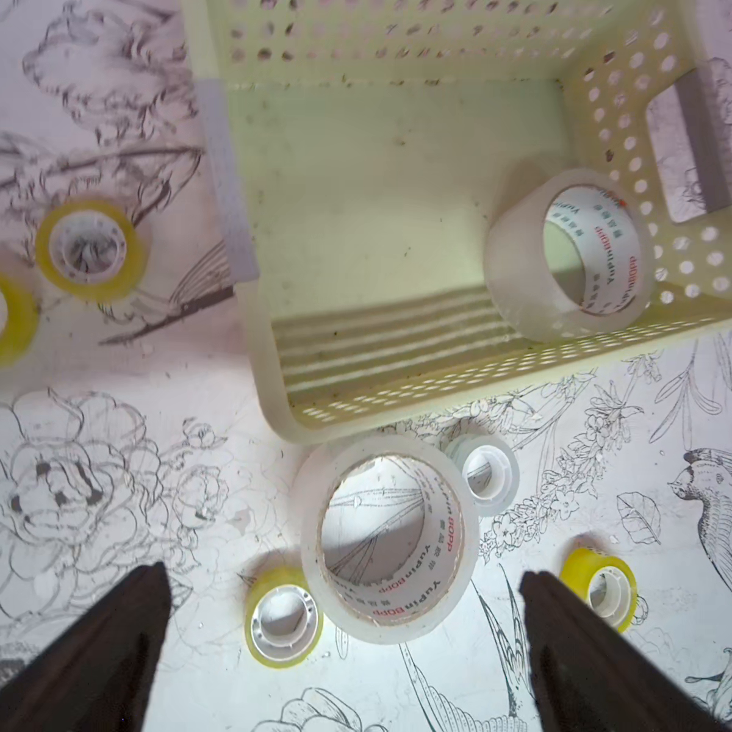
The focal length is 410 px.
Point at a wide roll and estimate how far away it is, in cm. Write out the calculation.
Pixel: (507, 273)
Edge pixels: (553, 177), (581, 336)
Apparent size = sqrt((581 - 553)**2 + (336 - 177)**2) = 161 px
Physical size ~ 9.4 cm
Distance = focal length * physical size / apparent size = 410 * 9.4 / 161 = 23.9 cm
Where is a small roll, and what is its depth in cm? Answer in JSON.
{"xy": [511, 482], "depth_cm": 25.7}
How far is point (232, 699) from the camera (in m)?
0.222
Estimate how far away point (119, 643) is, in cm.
7.6
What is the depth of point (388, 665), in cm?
24.5
